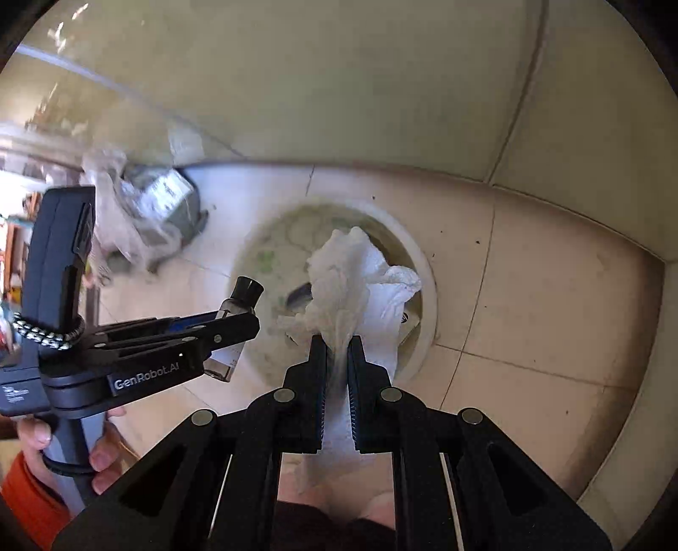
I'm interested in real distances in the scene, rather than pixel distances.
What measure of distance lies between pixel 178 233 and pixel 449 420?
0.494 meters

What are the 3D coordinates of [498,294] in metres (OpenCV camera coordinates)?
(0.176, 0.016, 0.234)

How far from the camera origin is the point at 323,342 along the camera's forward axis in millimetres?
107

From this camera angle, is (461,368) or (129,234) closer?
(461,368)

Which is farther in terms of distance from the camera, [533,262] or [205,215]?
[205,215]

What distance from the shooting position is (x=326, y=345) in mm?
108

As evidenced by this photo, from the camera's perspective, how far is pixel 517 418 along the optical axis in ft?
0.705

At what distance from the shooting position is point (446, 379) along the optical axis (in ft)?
0.816

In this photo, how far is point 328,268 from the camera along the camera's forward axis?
0.415 feet

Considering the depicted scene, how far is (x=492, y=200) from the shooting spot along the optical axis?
234 millimetres

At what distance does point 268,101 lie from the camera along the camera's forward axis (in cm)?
15.7

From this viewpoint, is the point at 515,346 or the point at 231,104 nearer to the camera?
the point at 231,104

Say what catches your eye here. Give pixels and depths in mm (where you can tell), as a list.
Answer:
- crumpled white tissue (356,271): 124 mm
- bin (424,271)

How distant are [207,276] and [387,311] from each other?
0.389m

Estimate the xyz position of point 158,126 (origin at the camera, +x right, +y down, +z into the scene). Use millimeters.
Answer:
(-202, -178, 212)

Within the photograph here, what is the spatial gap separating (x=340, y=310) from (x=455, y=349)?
0.193 meters

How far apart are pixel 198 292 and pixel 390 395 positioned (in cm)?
43.9

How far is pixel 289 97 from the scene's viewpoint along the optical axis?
0.149m
